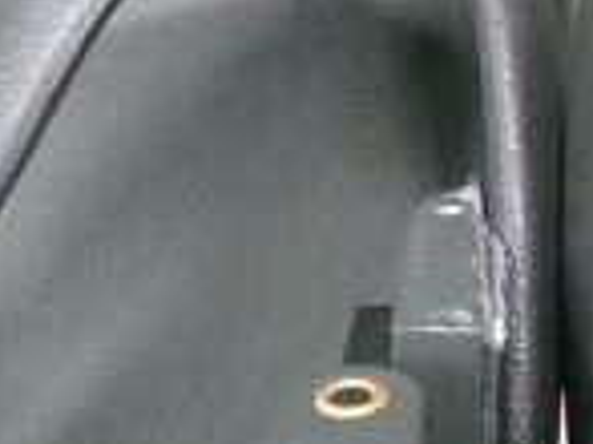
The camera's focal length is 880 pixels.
Tell me if point (219,26) is beyond 0.08 meters from the camera.
Answer: Yes
Does point (457,296) fall at a range of less than 0.1 meters from the camera?
Answer: Yes
distance from camera to point (167,228)? [m]
Answer: 0.155 meters
How far does point (155,211) sit from point (457,296)? [m]
Answer: 0.089 meters
What's the distance from my viewpoint to point (320,159)? [m]
Answer: 0.153 meters
What's the length of the vector from point (219,26) to point (26,341)? [m]
Answer: 0.069 meters
Estimate the camera's range to point (26,341). [m]
Answer: 0.147 meters
What's the spatial distance between point (139,215) and point (167,228)? [m]
Answer: 0.006 meters
